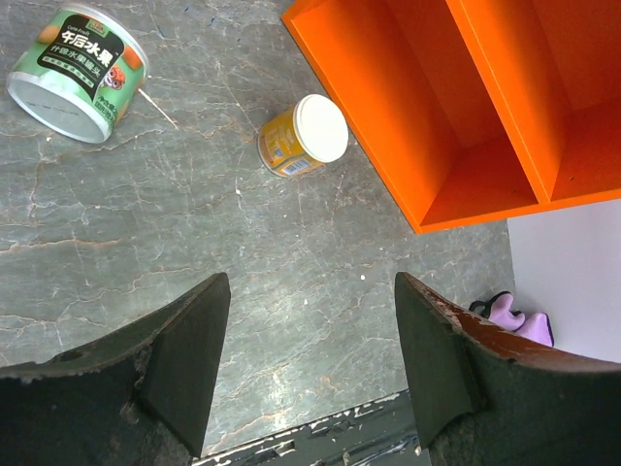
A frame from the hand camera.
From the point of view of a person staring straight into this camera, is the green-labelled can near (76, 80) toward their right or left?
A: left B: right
B: right
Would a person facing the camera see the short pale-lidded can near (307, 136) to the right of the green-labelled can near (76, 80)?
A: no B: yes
A: no
